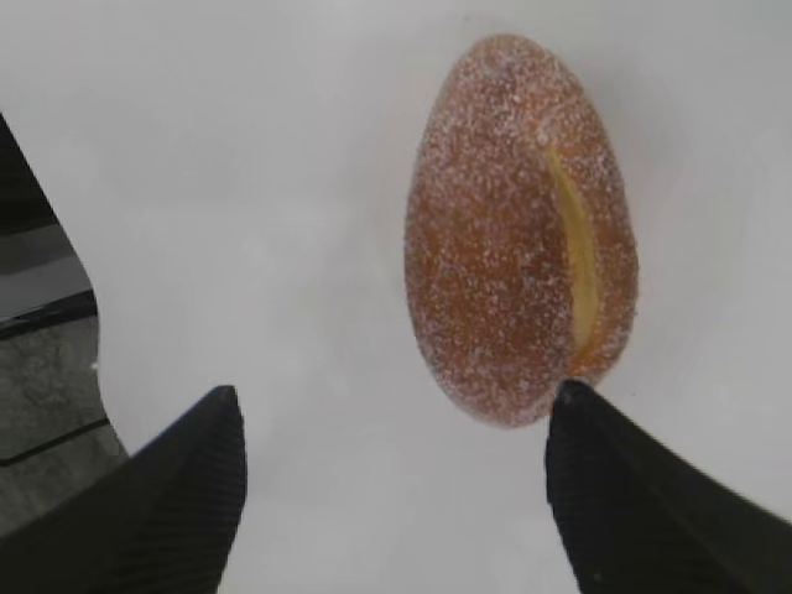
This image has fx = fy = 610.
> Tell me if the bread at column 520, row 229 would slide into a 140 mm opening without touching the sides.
yep
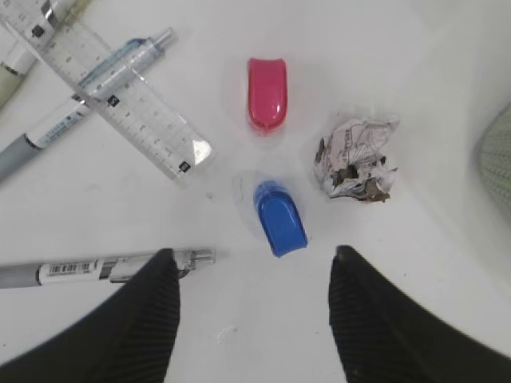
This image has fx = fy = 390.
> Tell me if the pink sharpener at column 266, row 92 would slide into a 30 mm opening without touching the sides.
yep
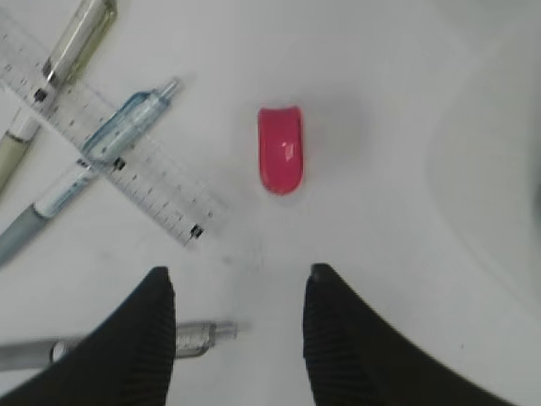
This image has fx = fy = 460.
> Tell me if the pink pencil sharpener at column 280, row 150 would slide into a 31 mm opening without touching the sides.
yep
